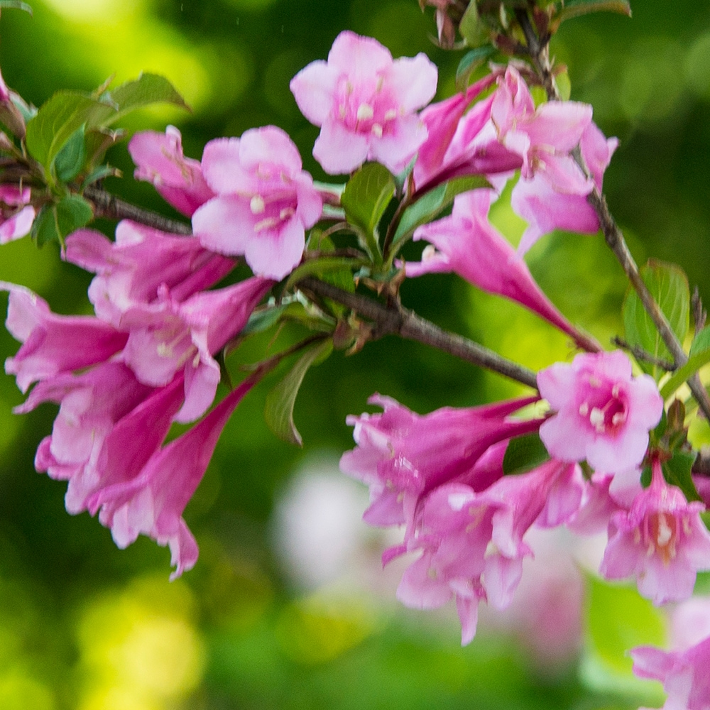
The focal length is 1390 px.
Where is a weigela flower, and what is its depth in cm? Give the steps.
Location: (424, 451)
Endpoints: (354, 477), (534, 400)
Span in the image = √((534 − 354)² + (477 − 400)²) = 196 px
True span ≈ 4.6 cm
Distance from the camera = focal length × true span ÷ span in the image = 1390 × 4.6 ÷ 196 = 32.6 cm
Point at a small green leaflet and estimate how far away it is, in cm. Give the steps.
Location: (669, 306)
Endpoints: (644, 370), (668, 263)
Span in the image = √((668 − 644)² + (370 − 263)²) = 110 px
True span ≈ 2.7 cm
Distance from the camera = focal length × true span ÷ span in the image = 1390 × 2.7 ÷ 110 = 34.1 cm
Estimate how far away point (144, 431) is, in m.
0.310
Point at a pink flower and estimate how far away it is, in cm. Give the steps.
Location: (167, 488)
Endpoints: (124, 547), (252, 379)
Span in the image = √((252 − 124)² + (547 − 379)²) = 211 px
True span ≈ 4.9 cm
Distance from the camera = focal length × true span ÷ span in the image = 1390 × 4.9 ÷ 211 = 32.3 cm
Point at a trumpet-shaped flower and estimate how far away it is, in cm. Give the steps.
Location: (258, 201)
Endpoints: (246, 131), (269, 277)
Span in the image = √((269 − 246)² + (277 − 131)²) = 148 px
True span ≈ 3.1 cm
Distance from the camera = focal length × true span ÷ span in the image = 1390 × 3.1 ÷ 148 = 29.1 cm
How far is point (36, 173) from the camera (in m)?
0.304
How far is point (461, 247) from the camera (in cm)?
35.2
